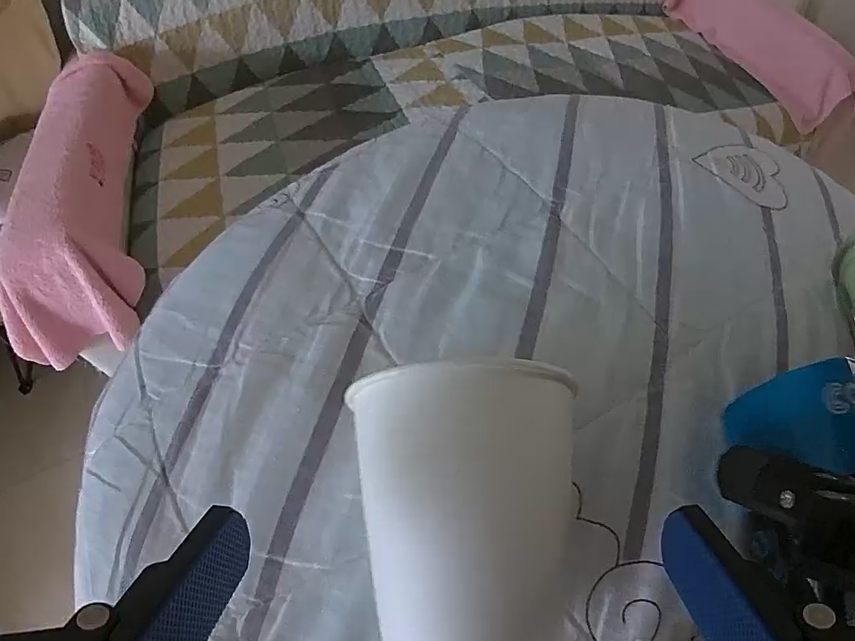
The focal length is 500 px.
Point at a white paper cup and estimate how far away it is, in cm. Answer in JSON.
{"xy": [461, 445], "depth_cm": 12.5}
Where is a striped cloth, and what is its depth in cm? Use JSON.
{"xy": [654, 251], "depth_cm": 23.0}
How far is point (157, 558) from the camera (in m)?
0.163
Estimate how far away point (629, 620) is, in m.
0.159
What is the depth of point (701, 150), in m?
0.269
